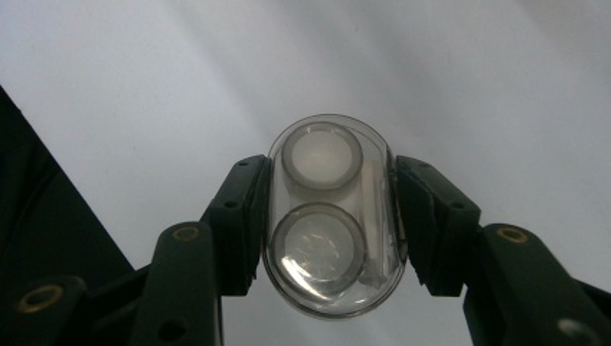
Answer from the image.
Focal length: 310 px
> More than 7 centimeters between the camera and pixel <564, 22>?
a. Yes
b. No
a.
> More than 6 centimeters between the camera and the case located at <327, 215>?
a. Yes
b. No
a.
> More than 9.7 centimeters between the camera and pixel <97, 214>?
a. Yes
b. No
a.
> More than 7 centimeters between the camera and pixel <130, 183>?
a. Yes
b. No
a.
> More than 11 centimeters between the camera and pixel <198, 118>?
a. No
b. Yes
b.
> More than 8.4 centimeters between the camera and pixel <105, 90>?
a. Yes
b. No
a.
